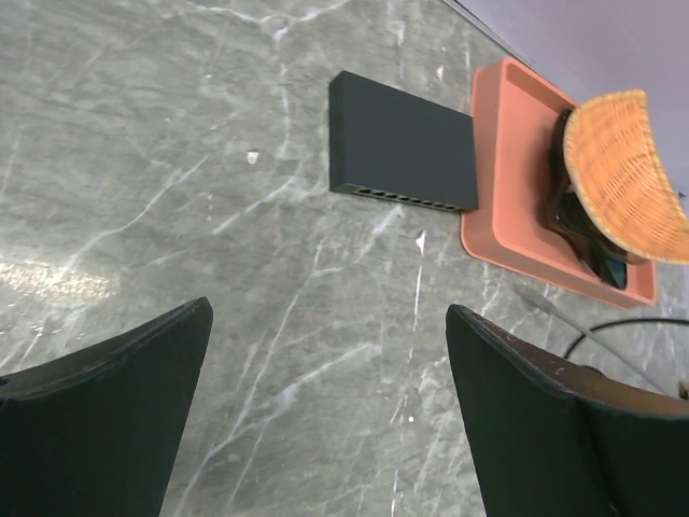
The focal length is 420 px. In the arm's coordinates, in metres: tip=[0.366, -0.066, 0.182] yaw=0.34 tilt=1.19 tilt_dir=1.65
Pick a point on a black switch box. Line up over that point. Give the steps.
Black switch box: at (401, 145)
Where the gripper would land: (201, 334)
Gap right in the image ≈ 0.152 m
Gap up in the image ≈ 0.171 m
Image right, in the arm's axes = (cos(yaw), sin(yaw)) = (cos(0.34), sin(0.34)) = (0.943, 0.333)
Image up, in the arm's axes = (-sin(yaw), cos(yaw)) = (-0.333, 0.943)
Move = gap right · image right + gap up · image up = 0.152 · (0.943, 0.333) + 0.171 · (-0.333, 0.943) = (0.086, 0.212) m
Target = tip + move = (0.366, -0.066) + (0.086, 0.212) = (0.452, 0.146) m
Distance to move = √(0.086² + 0.212²) = 0.229 m
Already lined up (within 0.02 m)? 0.229 ≥ 0.02, so no
